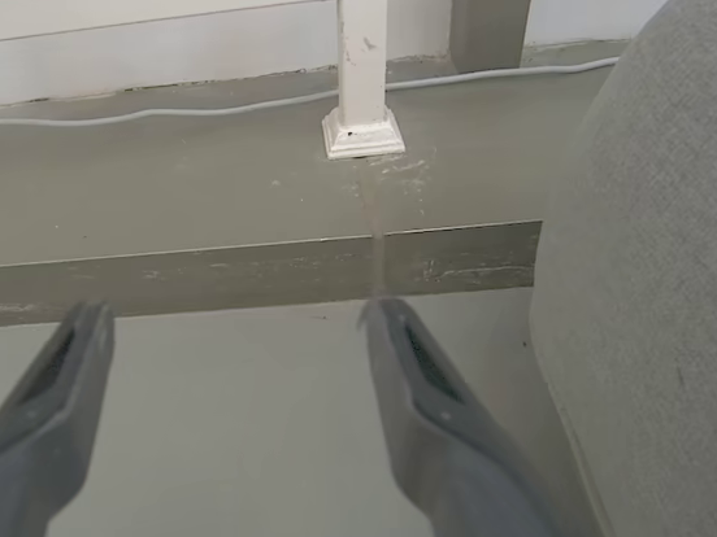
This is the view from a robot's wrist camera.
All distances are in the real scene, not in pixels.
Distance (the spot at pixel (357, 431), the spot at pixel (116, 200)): 310 mm.
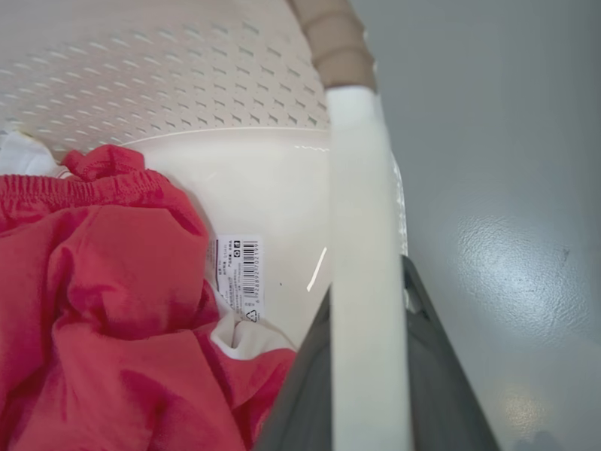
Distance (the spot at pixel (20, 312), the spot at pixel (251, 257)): 101 mm.
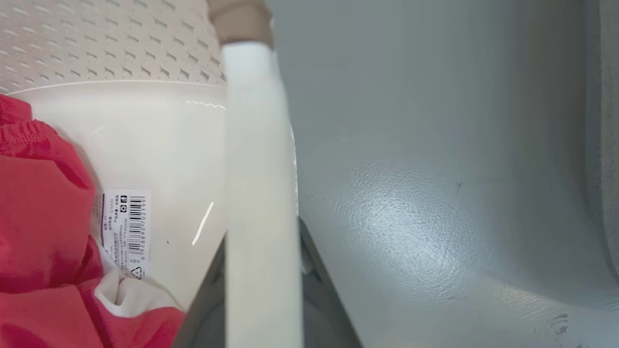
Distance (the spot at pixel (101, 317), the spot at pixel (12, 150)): 89 mm.
